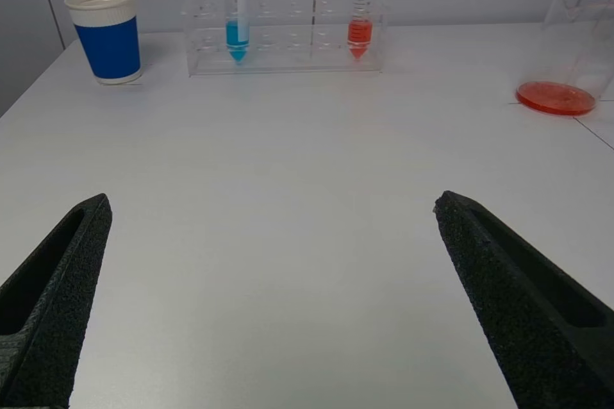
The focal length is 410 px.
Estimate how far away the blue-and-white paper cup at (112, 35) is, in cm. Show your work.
Physical size ≈ 6.3 cm
Opposite edges: (80, 38), (137, 34)
Size in the image = √((137 - 80)² + (38 - 34)²) = 57 px
Depth = focal length × physical size / size in the image = 410 × 6.3 / 57 = 45.3 cm
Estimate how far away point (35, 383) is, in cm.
7.3
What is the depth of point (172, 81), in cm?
51.0
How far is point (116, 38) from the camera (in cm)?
46.4
